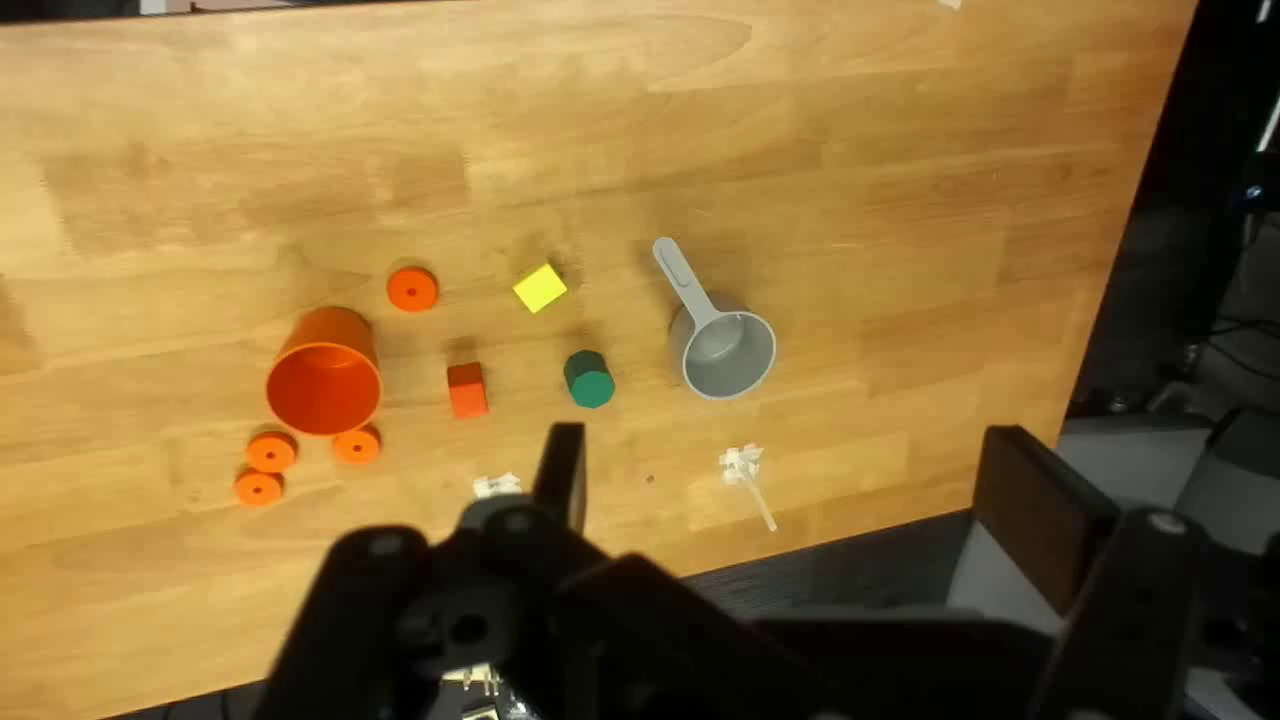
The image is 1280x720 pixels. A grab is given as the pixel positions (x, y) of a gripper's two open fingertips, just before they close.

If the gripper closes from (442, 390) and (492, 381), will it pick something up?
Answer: Yes

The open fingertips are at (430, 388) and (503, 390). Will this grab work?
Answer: Yes

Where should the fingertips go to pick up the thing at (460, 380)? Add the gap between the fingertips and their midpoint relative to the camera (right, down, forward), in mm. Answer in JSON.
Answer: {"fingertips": [[438, 388], [495, 380]], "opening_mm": 48, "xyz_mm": [-150, 18, 627]}

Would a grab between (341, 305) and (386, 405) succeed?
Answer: Yes

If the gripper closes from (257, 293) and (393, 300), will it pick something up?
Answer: No

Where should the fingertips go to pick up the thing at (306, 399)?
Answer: [[259, 360], [392, 378]]

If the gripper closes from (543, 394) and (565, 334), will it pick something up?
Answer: No

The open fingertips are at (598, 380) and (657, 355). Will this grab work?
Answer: No

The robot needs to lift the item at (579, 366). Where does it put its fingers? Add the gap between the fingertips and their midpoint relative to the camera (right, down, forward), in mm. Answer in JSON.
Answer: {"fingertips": [[555, 383], [615, 358]], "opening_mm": 58, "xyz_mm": [-51, 6, 649]}

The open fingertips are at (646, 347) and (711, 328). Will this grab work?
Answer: Yes

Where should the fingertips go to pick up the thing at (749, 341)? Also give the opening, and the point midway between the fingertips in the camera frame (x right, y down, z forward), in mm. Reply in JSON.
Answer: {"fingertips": [[667, 341], [762, 308]], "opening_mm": 90, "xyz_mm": [64, -34, 643]}

